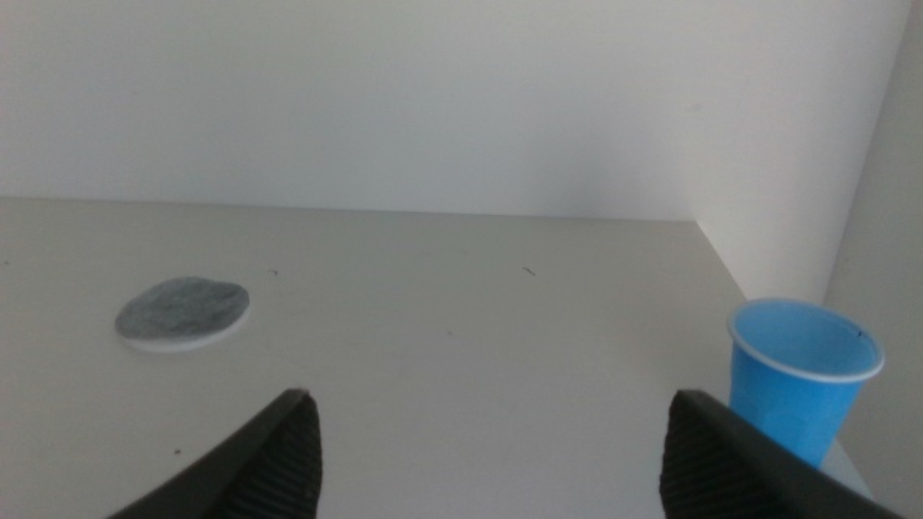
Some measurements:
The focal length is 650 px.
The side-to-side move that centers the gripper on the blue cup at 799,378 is 15.1 cm to the right.
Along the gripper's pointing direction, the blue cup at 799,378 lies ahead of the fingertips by 17.0 cm.
